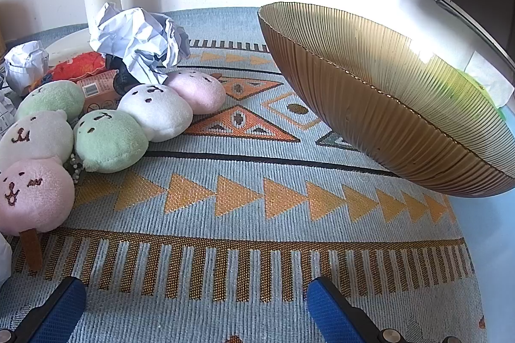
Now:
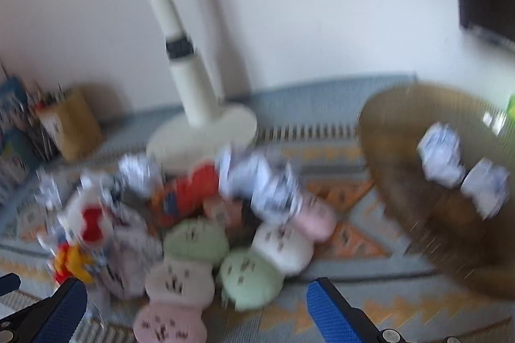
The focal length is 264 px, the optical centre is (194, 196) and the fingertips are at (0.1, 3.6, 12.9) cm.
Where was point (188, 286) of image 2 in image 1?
[34, 131]
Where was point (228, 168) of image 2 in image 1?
[100, 21]
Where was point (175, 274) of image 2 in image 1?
[22, 126]
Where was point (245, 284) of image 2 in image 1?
[95, 135]
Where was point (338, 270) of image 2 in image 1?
[227, 146]
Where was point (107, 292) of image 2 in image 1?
out of view
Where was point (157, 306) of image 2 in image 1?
[5, 169]
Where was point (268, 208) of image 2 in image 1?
[137, 63]
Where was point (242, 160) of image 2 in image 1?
[114, 14]
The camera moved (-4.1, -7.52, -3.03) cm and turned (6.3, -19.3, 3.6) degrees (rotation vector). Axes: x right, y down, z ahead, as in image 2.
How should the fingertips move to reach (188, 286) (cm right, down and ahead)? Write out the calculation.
Match in image 1: (34, 131)
Lens distortion: too large to triangulate
Depth by eye: about 17.7 cm
Right of the camera: about -0.4 cm
Down from the camera: about 6.3 cm
From the fingertips = (right, down, depth) - fingertips = (-0.4, 6.3, 17.7) - (0.1, 3.6, 12.9) = (-0.5, 2.7, 4.8) cm
Between the fingers? no
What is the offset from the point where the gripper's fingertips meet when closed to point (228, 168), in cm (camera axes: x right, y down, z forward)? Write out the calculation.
Match in image 1: (100, 21)
Lens distortion: too large to triangulate
Depth by eye: about 19.2 cm
Right of the camera = (x - centre x) * depth / focal length = (228 - 194) * 19.2 / 264 = 2.5 cm
Down from the camera = (y - centre y) * depth / focal length = (168 - 196) * 19.2 / 264 = -2.0 cm
From the fingertips = (right, down, depth) - fingertips = (2.5, -2.0, 19.2) - (0.1, 3.6, 12.9) = (2.4, -5.6, 6.3) cm
Between the fingers? no
